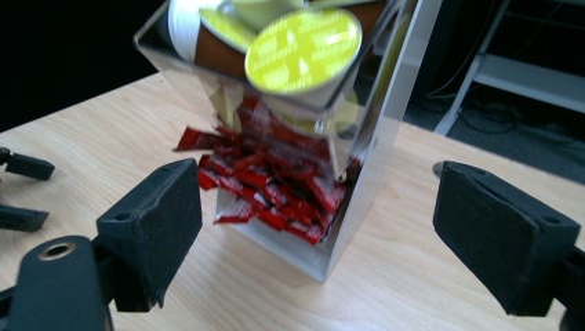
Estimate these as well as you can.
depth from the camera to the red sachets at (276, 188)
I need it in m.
About 0.231 m
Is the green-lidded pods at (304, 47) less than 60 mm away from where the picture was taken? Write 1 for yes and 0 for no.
0
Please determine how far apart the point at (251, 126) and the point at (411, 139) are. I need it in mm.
About 343 mm
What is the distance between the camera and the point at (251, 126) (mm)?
About 185 mm
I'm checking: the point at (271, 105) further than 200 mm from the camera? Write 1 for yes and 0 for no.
0
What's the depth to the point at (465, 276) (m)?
About 0.291 m
